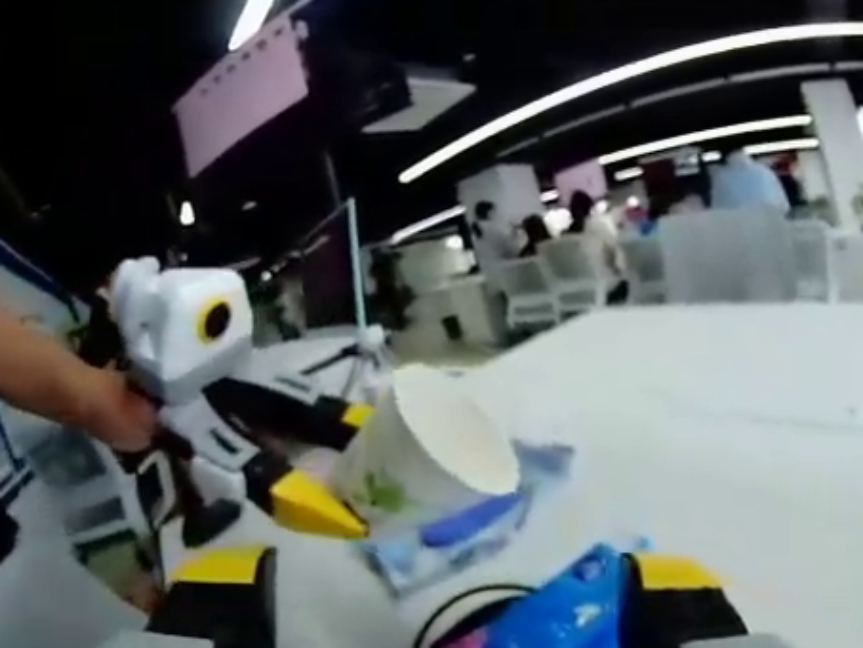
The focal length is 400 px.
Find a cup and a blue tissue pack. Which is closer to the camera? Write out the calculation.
Cup: pixel (429, 456), depth: about 15.8 cm
Blue tissue pack: pixel (416, 559), depth: about 31.3 cm
Comparison: 15.8 < 31.3
Closer to the camera: cup
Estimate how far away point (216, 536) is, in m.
0.430
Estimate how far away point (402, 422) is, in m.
0.161
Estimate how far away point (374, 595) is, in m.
0.288
